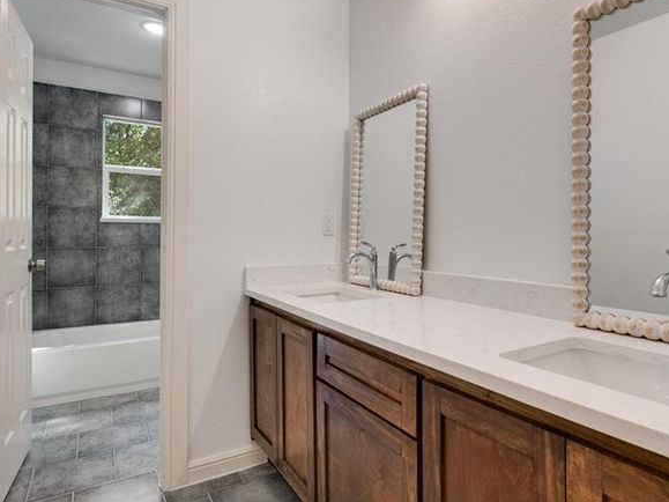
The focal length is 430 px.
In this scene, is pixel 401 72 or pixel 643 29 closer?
pixel 643 29

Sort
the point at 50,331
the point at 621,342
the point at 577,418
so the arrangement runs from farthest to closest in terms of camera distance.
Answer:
the point at 50,331 → the point at 621,342 → the point at 577,418

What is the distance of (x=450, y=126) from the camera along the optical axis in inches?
68.5

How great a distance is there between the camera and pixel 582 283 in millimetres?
1199

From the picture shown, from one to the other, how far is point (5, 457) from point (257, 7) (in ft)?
7.51

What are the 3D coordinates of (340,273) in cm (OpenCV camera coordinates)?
(4, 12, 239)

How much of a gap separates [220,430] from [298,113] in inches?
63.5

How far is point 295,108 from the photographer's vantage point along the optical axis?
2271 mm

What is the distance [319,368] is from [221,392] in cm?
84

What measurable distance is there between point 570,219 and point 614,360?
0.44m

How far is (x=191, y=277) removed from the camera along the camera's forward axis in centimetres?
204

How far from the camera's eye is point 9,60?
193 centimetres

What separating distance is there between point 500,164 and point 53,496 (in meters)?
2.28

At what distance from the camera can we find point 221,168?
6.87ft

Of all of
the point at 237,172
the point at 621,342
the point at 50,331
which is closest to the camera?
the point at 621,342

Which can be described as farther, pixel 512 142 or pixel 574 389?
pixel 512 142

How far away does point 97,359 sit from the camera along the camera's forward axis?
3136 millimetres

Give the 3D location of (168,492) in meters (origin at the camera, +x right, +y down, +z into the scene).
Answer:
(-0.71, 1.04, 1.98)

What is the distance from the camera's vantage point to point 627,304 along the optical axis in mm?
1105

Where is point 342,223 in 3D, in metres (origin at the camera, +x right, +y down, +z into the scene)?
(0.06, -0.15, 2.42)

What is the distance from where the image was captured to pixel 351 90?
239 centimetres

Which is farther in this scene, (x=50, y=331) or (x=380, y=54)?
(x=50, y=331)

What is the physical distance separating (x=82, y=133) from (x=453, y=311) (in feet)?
12.3
